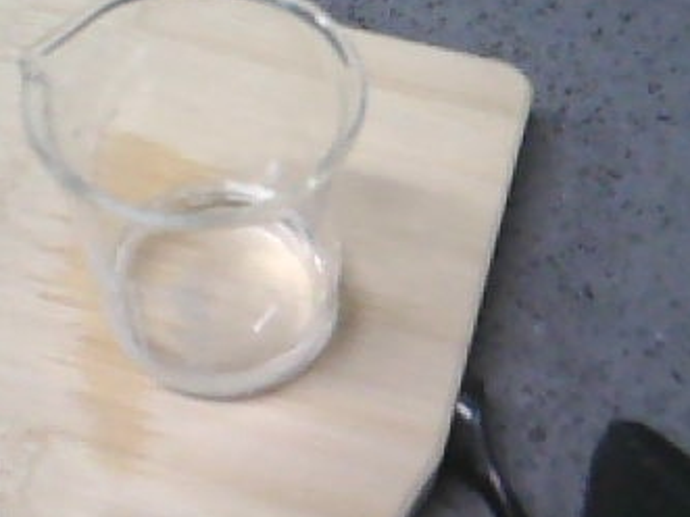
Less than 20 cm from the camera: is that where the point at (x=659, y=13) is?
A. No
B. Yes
A.
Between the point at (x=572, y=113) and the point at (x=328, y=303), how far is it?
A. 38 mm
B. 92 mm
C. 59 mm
B.
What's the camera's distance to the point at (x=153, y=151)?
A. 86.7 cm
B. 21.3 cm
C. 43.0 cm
B.
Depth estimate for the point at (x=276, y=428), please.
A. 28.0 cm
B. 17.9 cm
B.
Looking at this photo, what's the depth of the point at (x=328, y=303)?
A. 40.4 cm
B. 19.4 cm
B.
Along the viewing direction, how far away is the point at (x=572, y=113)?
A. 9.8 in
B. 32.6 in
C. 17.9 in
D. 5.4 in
A.
